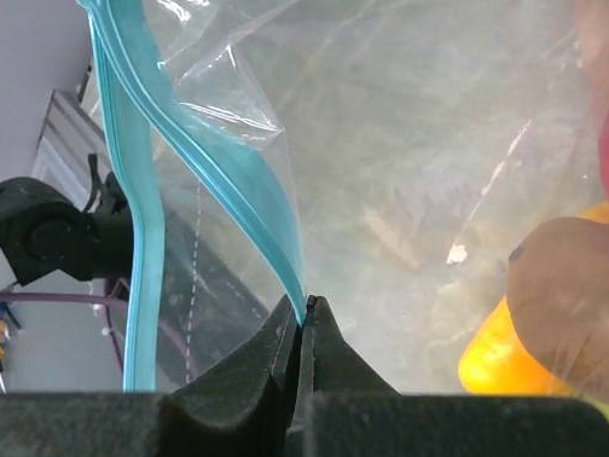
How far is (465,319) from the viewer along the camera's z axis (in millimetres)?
311

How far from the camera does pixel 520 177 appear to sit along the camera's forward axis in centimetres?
29.3

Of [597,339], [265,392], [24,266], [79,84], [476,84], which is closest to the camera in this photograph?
[265,392]

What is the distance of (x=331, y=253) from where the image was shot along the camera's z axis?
0.38m

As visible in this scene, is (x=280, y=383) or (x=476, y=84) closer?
(x=280, y=383)

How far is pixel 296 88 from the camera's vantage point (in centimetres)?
41.1

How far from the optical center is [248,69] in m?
0.44

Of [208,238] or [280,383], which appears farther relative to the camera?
[208,238]

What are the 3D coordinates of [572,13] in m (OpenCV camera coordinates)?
(0.144, -0.116, 0.278)

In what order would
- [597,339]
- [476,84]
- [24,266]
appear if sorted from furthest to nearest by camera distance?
[24,266]
[476,84]
[597,339]

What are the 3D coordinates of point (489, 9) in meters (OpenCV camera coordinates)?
(0.111, -0.131, 0.309)

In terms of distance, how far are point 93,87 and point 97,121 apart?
4.5 centimetres

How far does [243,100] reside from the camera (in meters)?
0.43

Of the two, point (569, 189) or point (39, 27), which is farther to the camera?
point (39, 27)

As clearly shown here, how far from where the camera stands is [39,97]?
0.69 meters

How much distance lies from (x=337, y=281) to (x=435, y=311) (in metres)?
0.08

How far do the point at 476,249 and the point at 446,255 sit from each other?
0.02 meters

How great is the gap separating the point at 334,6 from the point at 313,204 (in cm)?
14.7

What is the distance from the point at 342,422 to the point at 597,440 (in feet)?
0.05

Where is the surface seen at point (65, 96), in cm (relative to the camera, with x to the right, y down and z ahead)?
(-30.6, -16.9, 68.5)

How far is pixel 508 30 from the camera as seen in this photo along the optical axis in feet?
0.99

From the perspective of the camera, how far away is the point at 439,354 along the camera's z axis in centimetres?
32.2

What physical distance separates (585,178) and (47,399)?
290 millimetres
